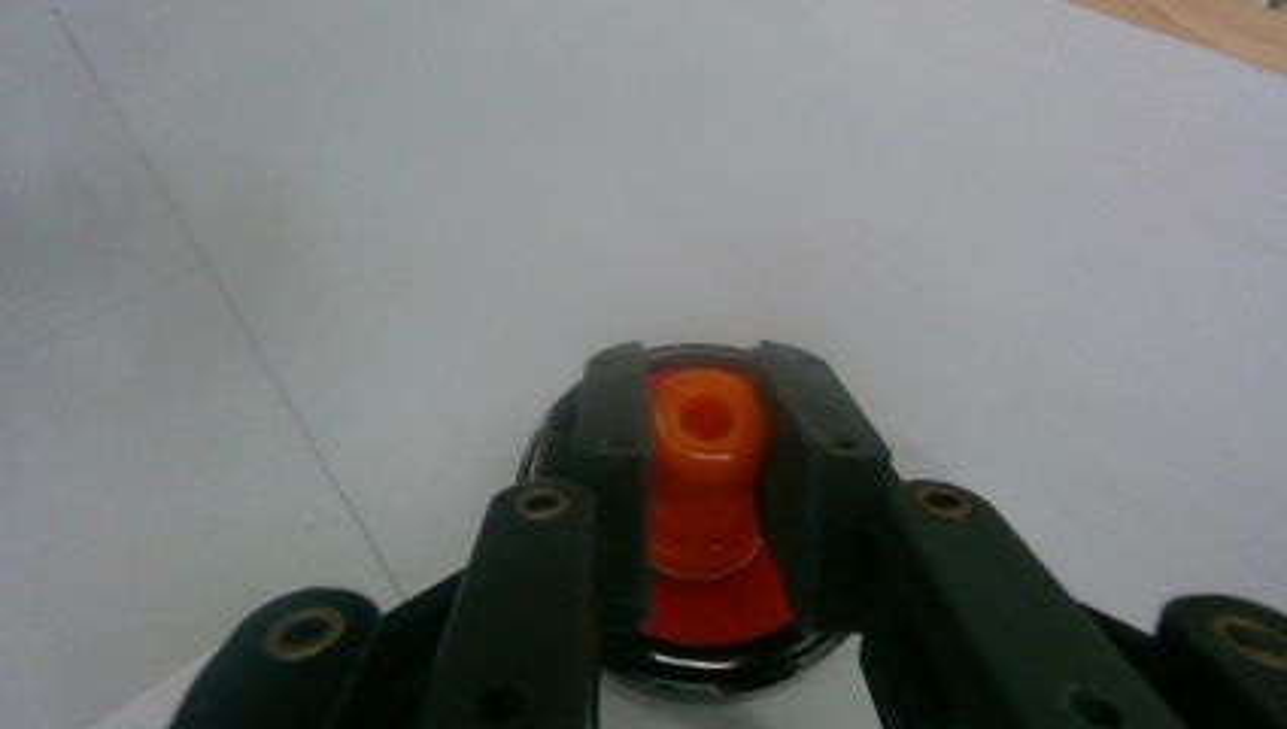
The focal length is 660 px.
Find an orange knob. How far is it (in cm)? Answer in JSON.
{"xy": [708, 411], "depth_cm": 9.7}
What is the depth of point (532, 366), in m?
0.155
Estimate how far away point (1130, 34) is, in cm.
23.3
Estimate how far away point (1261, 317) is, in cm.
15.6
